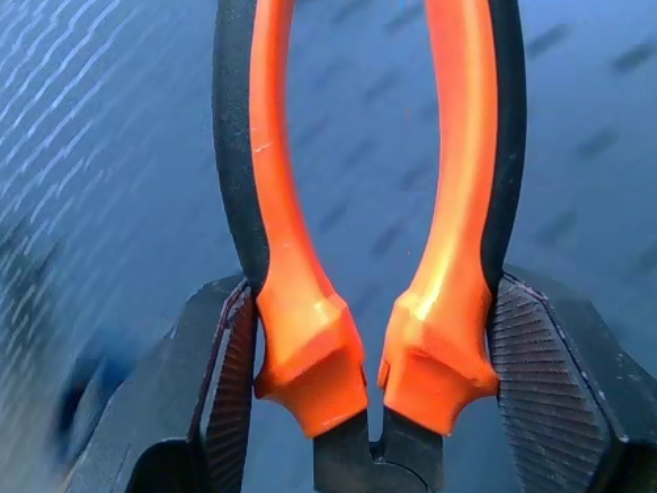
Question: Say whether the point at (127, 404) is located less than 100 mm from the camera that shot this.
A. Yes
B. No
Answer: A

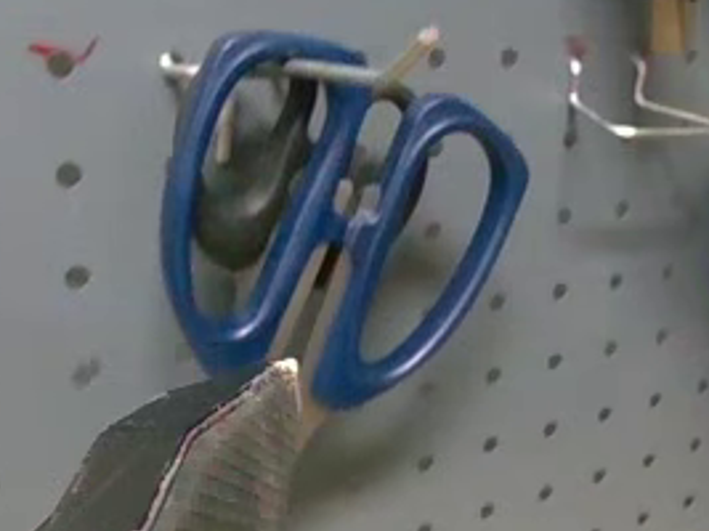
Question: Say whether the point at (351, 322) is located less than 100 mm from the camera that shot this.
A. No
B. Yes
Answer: A

